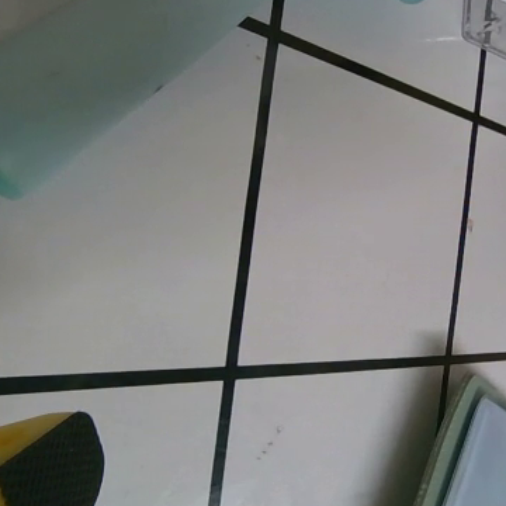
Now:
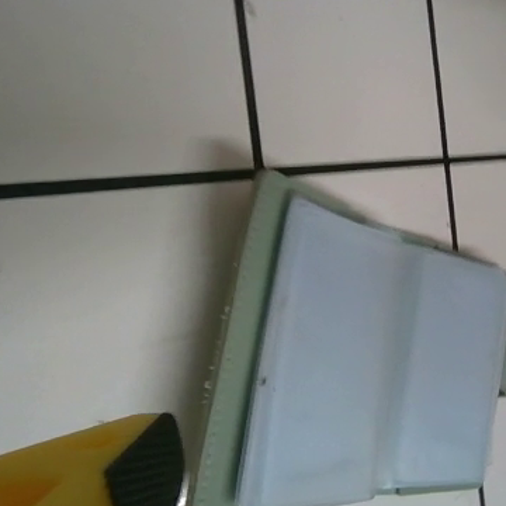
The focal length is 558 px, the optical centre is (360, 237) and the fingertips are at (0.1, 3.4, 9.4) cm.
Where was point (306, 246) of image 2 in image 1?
[479, 435]
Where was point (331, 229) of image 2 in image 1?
[498, 424]
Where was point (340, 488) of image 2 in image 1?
out of view
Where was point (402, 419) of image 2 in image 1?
out of view
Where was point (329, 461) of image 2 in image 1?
out of view
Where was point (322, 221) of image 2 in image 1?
[494, 417]
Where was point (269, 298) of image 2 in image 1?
[447, 477]
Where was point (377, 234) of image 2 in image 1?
out of view
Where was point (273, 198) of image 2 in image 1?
[469, 397]
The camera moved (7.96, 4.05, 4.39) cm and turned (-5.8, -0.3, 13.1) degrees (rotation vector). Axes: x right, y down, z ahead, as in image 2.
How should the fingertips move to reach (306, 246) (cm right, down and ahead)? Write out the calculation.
Match in image 1: (479, 435)
Lens distortion: small
Corrected for the turn = (479, 435) rotated by (5.8, 0.3, -13.1) degrees = (513, 343)
Parallax in x = 513 − 306 = 207 px
Pixels from centre = 513 − 360 = 153 px
Depth = (focal length × move right − pixels from centre × move ahead) / parallax = (558 × 7.96 − 153 × 4.39) / 207 = (4441.68 − 671.67) / 207 = 3770.01 / 207 = 18.2 cm
Right of the camera = (x − centre x) × depth / focal length = (306 − 360) × 18.2 / 558 = -1.8 cm
Down from the camera = (y − centre y) × depth / focal length = (246 − 237) × 18.2 / 558 = 0.3 cm
From the fingertips = (right, down, depth) − fingertips = (-1.8, 0.3, 18.2) − (0.1, 3.4, 9.4) = (-1.9, -3.1, 8.8) cm
If I closed now, would that point be between the fingertips? no
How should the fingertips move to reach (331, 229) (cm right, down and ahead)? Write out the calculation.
Match in image 1: (498, 424)
Lens distortion: small
Corrected for the turn = (498, 424) rotated by (5.8, 0.3, -13.1) degrees = (529, 329)
Parallax in x = 529 − 331 = 198 px
Pixels from centre = 529 − 360 = 169 px
Depth = (focal length × move right − pixels from centre × move ahead) / parallax = (558 × 7.96 − 169 × 4.39) / 198 = (4441.68 − 741.91) / 198 = 3699.77 / 198 = 18.7 cm
Right of the camera = (x − centre x) × depth / focal length = (331 − 360) × 18.7 / 558 = -1.0 cm
Down from the camera = (y − centre y) × depth / focal length = (229 − 237) × 18.7 / 558 = -0.3 cm
From the fingertips = (right, down, depth) − fingertips = (-1.0, -0.3, 18.7) − (0.1, 3.4, 9.4) = (-1.1, -3.7, 9.3) cm
If I closed now, would that point be between the fingertips? no
